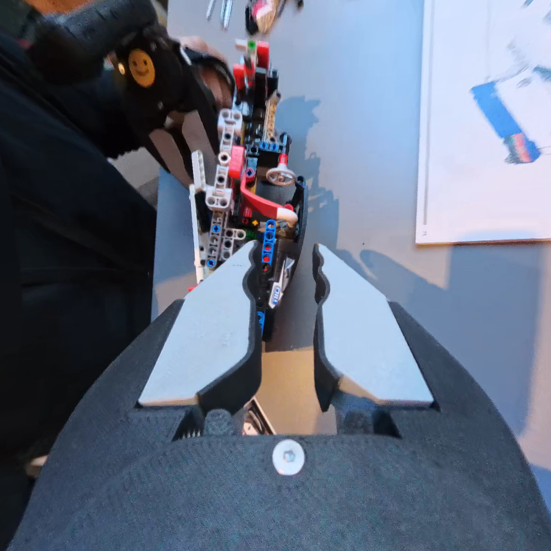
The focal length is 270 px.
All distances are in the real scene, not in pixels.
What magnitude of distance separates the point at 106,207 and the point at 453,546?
41.1 cm

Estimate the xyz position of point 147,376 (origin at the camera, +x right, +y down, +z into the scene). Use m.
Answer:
(-0.032, 0.026, 0.070)

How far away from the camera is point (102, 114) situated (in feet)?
1.250

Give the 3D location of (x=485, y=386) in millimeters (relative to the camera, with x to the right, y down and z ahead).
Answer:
(131, 69, 162)

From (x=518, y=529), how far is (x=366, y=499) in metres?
0.026

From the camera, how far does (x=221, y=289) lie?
10.1 cm

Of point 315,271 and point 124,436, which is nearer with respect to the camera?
point 124,436

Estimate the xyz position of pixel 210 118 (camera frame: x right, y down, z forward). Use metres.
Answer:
(-0.058, -0.144, 0.248)

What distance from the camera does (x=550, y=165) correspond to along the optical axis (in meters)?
0.156

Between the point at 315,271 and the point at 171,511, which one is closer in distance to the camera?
the point at 171,511

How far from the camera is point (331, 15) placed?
0.270 meters

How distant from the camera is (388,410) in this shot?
61mm

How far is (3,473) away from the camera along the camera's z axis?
0.245m

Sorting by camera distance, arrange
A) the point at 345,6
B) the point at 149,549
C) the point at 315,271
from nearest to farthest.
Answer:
the point at 149,549 < the point at 315,271 < the point at 345,6

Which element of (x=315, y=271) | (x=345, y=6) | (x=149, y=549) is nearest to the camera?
(x=149, y=549)

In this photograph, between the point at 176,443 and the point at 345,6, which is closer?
the point at 176,443

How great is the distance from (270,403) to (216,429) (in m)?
0.207

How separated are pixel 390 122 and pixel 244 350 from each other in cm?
23.2

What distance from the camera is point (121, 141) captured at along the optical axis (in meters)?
0.419

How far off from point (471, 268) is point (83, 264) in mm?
370

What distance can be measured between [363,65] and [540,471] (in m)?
0.323

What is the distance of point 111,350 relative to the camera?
0.328 meters

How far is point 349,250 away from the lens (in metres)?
0.224
